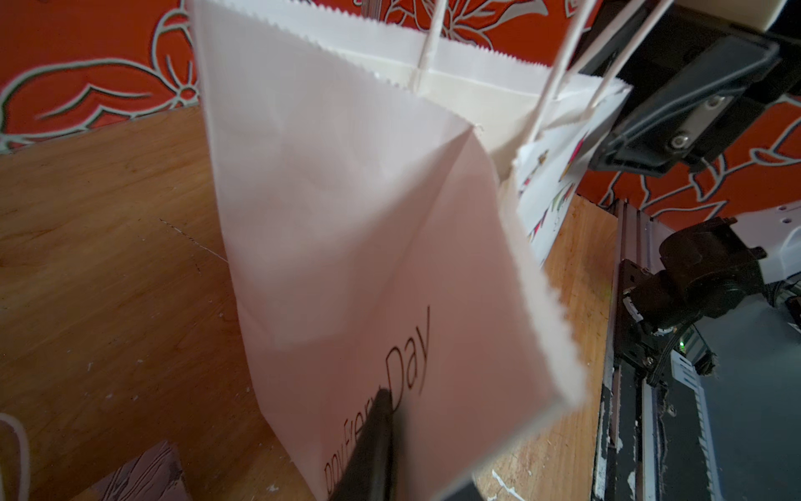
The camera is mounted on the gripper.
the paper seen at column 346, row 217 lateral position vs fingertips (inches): 0.7 left
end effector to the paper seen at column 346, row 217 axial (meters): 0.019
